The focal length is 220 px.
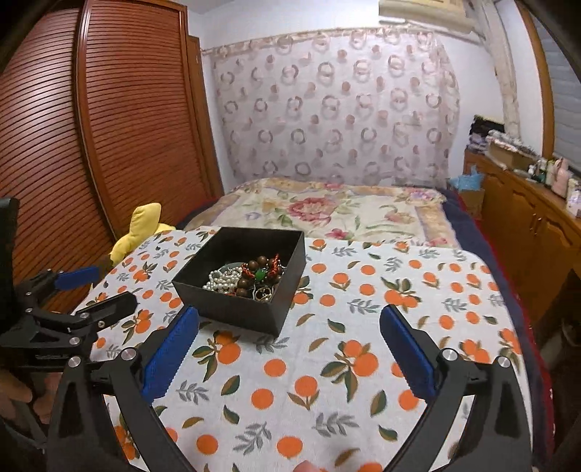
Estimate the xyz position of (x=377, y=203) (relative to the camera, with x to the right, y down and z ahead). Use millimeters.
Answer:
(477, -223, 1130)

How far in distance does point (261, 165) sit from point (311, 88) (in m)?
0.93

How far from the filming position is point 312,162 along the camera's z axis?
6.641 feet

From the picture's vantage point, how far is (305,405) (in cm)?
16.0

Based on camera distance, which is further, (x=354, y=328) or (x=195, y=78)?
(x=195, y=78)

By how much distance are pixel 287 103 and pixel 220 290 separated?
2.01 m

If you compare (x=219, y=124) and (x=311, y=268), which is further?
(x=219, y=124)

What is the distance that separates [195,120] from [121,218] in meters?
0.73

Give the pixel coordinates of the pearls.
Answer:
(221, 281)

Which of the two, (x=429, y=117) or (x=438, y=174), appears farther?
(x=438, y=174)

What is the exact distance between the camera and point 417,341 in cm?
7.2

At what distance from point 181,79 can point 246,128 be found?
3.629 feet

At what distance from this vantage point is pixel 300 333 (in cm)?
22.8

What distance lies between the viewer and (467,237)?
2.481 feet

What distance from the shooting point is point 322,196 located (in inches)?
50.03

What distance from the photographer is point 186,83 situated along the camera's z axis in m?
0.95

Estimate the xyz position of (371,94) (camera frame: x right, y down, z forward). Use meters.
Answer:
(0.711, -1.306, 1.519)

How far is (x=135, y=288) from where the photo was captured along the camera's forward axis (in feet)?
1.02
